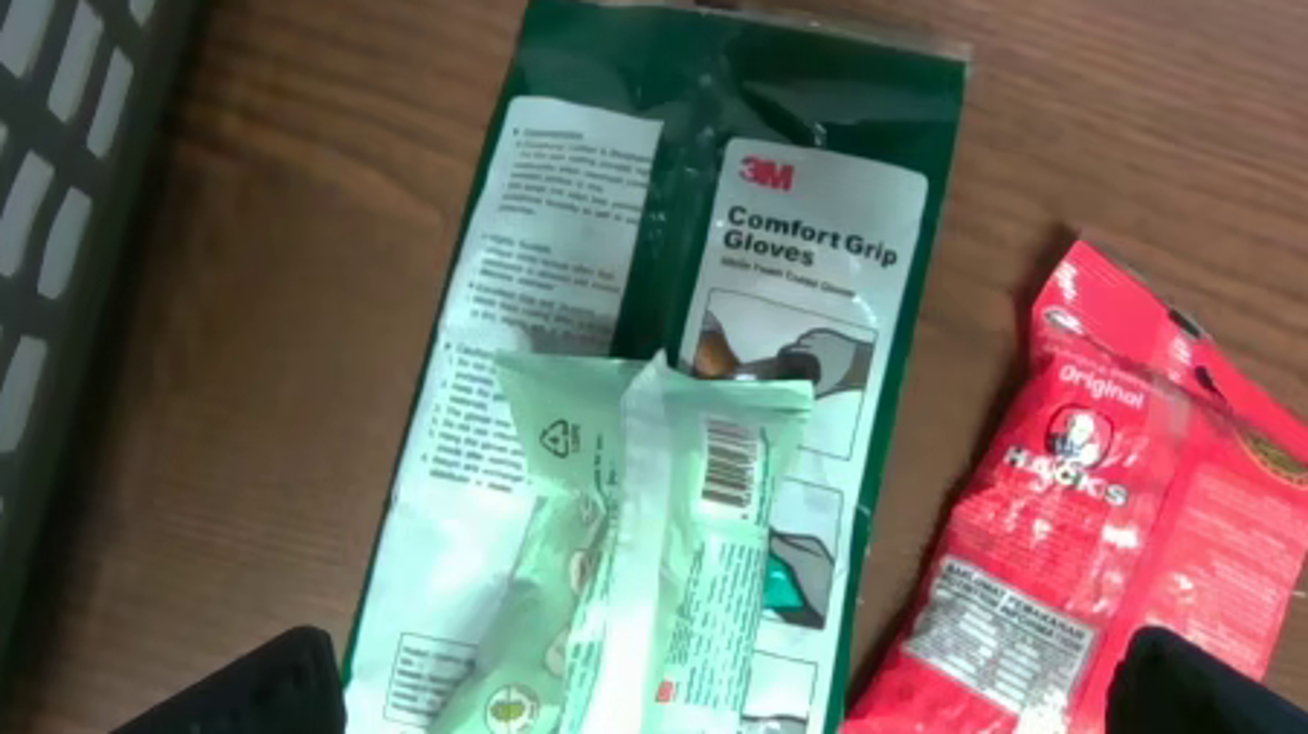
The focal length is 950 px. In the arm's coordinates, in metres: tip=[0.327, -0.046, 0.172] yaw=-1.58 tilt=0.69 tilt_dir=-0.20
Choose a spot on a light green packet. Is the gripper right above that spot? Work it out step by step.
Light green packet: pixel (590, 718)
Where the gripper would land: (625, 610)
Gap right in the picture ≈ -0.008 m
Gap up in the picture ≈ -0.024 m
Picture right, in the arm's axes = (cos(yaw), sin(yaw)) = (cos(-1.58), sin(-1.58)) = (-0.009, -1.000)
Picture up, in the arm's axes = (-sin(yaw), cos(yaw)) = (1.000, -0.009)
Move = gap right × picture right + gap up × picture up = -0.008 × (-0.009, -1.000) + (-0.024) × (1.000, -0.009) = (-0.024, 0.008) m
Target = tip + move = (0.327, -0.046) + (-0.024, 0.008) = (0.303, -0.038) m
Distance to move = √((-0.024)² + 0.008²) = 0.025 m
Lined up (within 0.02 m)? 0.025 ≥ 0.02, so no
